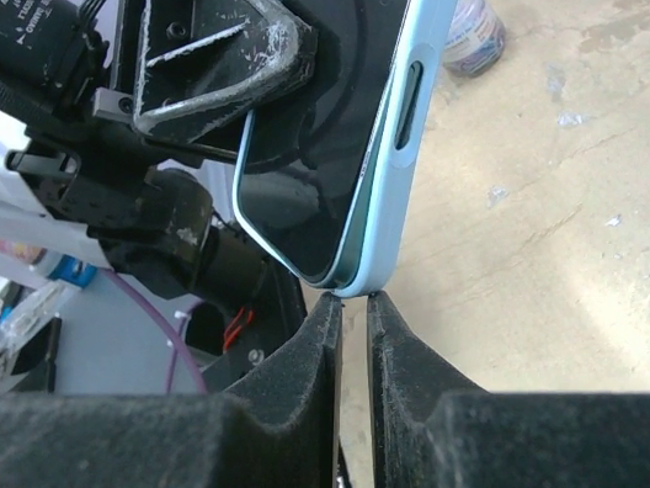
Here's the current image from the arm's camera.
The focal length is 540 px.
the plastic jar at (475, 43) approach-axis distance ahead of gripper: 29.7 cm
the plastic jar at (475, 43) left or right of hand: right
